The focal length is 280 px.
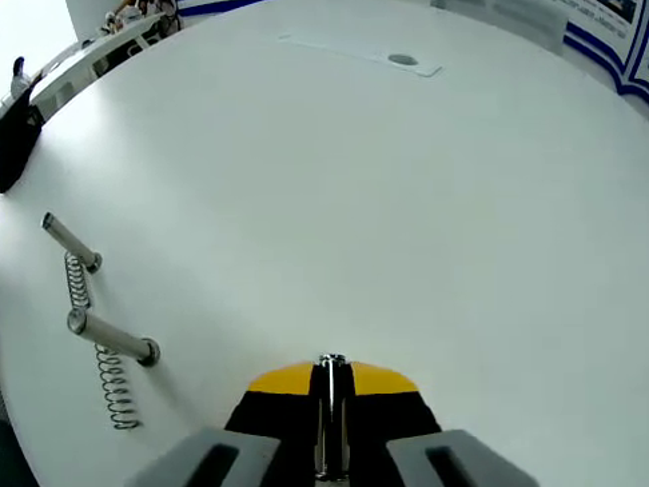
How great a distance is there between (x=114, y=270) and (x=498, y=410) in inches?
9.79

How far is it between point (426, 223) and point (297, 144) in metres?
0.115

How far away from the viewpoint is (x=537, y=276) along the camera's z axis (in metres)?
0.139

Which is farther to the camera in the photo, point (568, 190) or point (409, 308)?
point (568, 190)

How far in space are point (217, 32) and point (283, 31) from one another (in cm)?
18.7

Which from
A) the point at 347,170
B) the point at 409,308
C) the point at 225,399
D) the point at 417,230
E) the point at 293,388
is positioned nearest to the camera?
the point at 293,388

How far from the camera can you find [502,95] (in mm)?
259

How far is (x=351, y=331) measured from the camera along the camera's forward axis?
0.437 ft

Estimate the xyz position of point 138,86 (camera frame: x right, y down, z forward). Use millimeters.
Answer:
(-311, -255, 335)

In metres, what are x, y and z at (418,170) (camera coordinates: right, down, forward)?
(0.067, -0.052, 0.189)

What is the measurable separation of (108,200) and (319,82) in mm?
242

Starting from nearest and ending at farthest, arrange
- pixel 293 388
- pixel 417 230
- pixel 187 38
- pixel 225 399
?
pixel 293 388, pixel 225 399, pixel 417 230, pixel 187 38

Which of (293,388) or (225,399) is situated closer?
(293,388)

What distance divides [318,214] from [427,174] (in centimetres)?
8.4

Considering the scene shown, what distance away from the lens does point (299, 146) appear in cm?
20.7

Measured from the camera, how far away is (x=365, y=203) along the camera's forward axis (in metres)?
0.174

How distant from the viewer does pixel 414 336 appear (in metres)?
0.129

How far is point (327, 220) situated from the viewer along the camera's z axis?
0.553 ft

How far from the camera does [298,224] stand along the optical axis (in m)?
0.168

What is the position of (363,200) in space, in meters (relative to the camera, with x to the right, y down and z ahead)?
(0.025, -0.027, 0.176)

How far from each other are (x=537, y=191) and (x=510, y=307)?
0.110 m

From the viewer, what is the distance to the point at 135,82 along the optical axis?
1.148 feet

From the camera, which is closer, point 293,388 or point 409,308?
point 293,388
